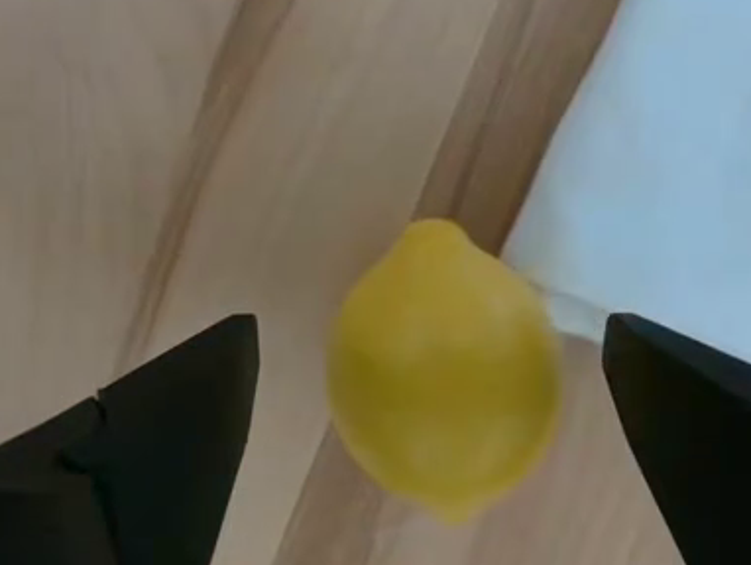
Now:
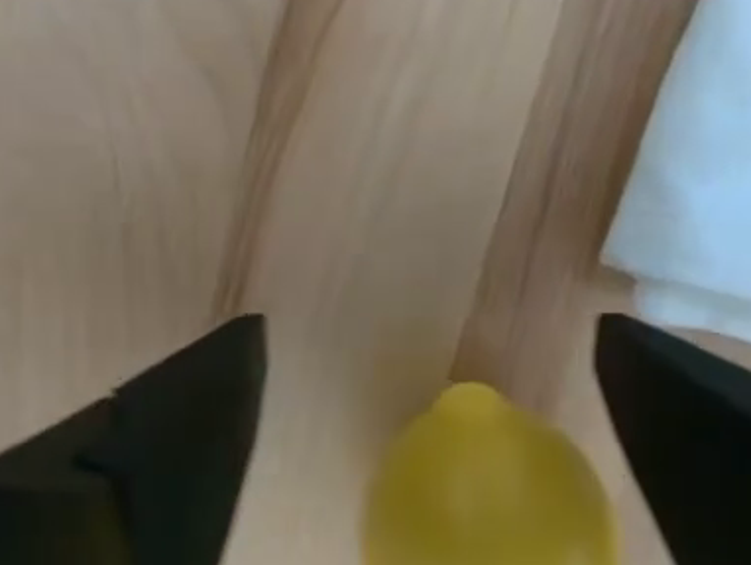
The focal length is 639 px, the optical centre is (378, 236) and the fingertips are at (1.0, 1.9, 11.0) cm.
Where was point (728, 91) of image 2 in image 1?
[618, 129]
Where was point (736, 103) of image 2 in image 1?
[625, 137]
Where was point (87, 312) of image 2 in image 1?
[33, 262]
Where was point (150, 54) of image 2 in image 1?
[112, 40]
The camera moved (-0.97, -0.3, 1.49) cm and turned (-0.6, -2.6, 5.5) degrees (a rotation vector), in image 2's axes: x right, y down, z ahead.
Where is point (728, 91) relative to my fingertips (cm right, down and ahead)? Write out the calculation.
Same point in image 1: (618, 129)
Lens distortion: small
With the camera's turn undone = (618, 129) rotated by (0.6, 2.6, -5.5) degrees = (640, 96)
Parallax in x = 640 - 728 = -88 px
Pixels from centre = 640 - 378 = 262 px
Depth = (focal length · move right - pixels from centre · move ahead) / parallax = (639 · (-0.97) - 262 · 1.49) / (-88) = (-619.83 - 390.38) / (-88) = -1010.21 / (-88) = 11.5 cm
Right of the camera = (x - centre x) · depth / focal length = (728 - 378) · 11.5 / 639 = 6.3 cm
Down from the camera = (y - centre y) · depth / focal length = (91 - 236) · 11.5 / 639 = -2.6 cm
Offset = (right, down, depth) - fingertips = (6.3, -2.6, 11.5) - (1.0, 1.9, 11.0) = (5.3, -4.5, 0.5) cm
If I closed now, would that point be between the fingertips? no
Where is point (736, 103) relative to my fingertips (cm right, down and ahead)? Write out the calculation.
Same point in image 1: (625, 137)
Lens distortion: small
With the camera's turn undone = (625, 137) rotated by (0.6, 2.6, -5.5) degrees = (648, 103)
Parallax in x = 648 - 736 = -88 px
Pixels from centre = 648 - 378 = 270 px
Depth = (focal length · move right - pixels from centre · move ahead) / parallax = (639 · (-0.97) - 270 · 1.49) / (-88) = (-619.83 - 402.3) / (-88) = -1022.13 / (-88) = 11.6 cm
Right of the camera = (x - centre x) · depth / focal length = (736 - 378) · 11.6 / 639 = 6.5 cm
Down from the camera = (y - centre y) · depth / focal length = (103 - 236) · 11.6 / 639 = -2.4 cm
Offset = (right, down, depth) - fingertips = (6.5, -2.4, 11.6) - (1.0, 1.9, 11.0) = (5.5, -4.3, 0.6) cm
If I closed now, would that point be between the fingertips? no
